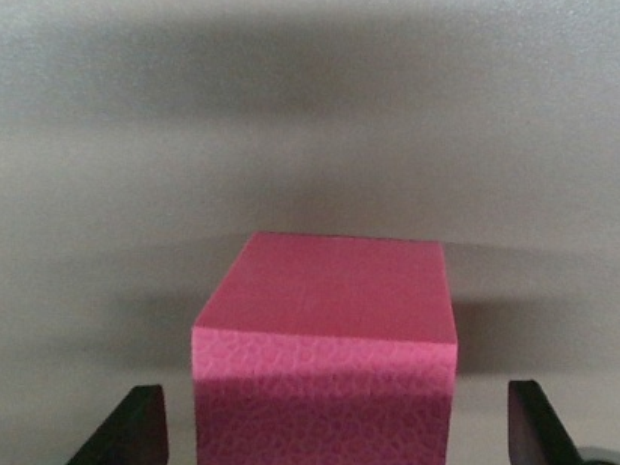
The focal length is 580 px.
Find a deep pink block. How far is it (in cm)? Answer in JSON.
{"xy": [324, 339], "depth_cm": 12.7}
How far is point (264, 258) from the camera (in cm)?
16.6
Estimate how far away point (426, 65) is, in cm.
16.7
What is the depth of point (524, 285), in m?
0.18
